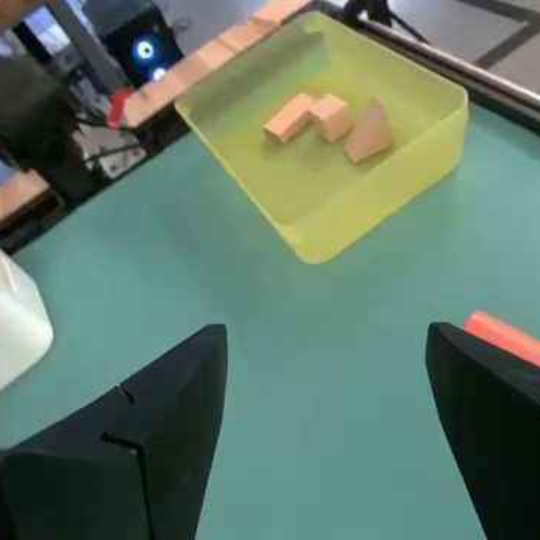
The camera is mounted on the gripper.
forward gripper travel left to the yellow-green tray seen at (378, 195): 29 cm.
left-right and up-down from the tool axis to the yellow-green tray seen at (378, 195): 6 cm to the right / 3 cm down.
